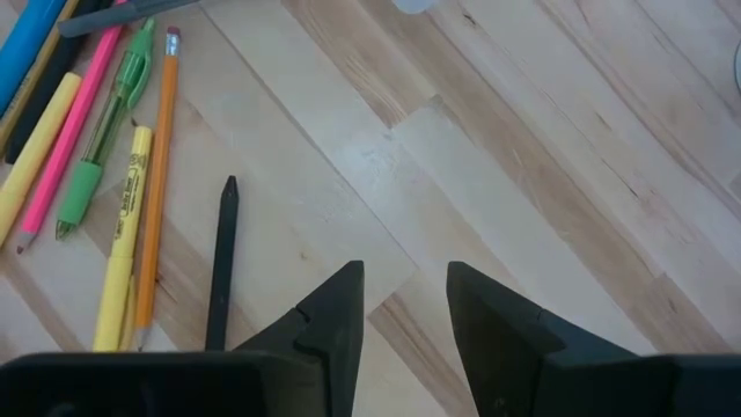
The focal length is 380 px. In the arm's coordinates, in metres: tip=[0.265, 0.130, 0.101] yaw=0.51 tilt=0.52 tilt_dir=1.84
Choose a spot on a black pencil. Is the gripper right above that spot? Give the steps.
Black pencil: pixel (229, 196)
Going straight down, the gripper lands at: (360, 268)
Offset right in the picture ≈ -0.079 m
Offset up in the picture ≈ 0.042 m
Picture right, in the arm's axes = (cos(yaw), sin(yaw)) = (cos(0.51), sin(0.51)) = (0.873, 0.488)
Picture up, in the arm's axes = (-sin(yaw), cos(yaw)) = (-0.488, 0.873)
Move = offset right · picture right + offset up · picture up = -0.079 · (0.873, 0.488) + 0.042 · (-0.488, 0.873) = (-0.089, -0.002) m
New position = tip + move = (0.265, 0.130) + (-0.089, -0.002) = (0.176, 0.128) m
Distance to move = √((-0.089)² + (-0.002)²) = 0.089 m
Lined up (within 0.02 m)? 0.089 ≥ 0.02, so no
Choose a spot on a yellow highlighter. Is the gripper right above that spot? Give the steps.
Yellow highlighter: pixel (109, 330)
Going straight down, the gripper lands at: (360, 268)
Offset right in the picture ≈ -0.133 m
Offset up in the picture ≈ -0.032 m
Picture right, in the arm's axes = (cos(yaw), sin(yaw)) = (cos(0.51), sin(0.51)) = (0.873, 0.488)
Picture up, in the arm's axes = (-sin(yaw), cos(yaw)) = (-0.488, 0.873)
Move = offset right · picture right + offset up · picture up = -0.133 · (0.873, 0.488) + (-0.032) · (-0.488, 0.873) = (-0.100, -0.093) m
New position = tip + move = (0.265, 0.130) + (-0.100, -0.093) = (0.165, 0.037) m
Distance to move = √((-0.100)² + (-0.093)²) = 0.137 m
Lined up (within 0.02 m)? 0.137 ≥ 0.02, so no
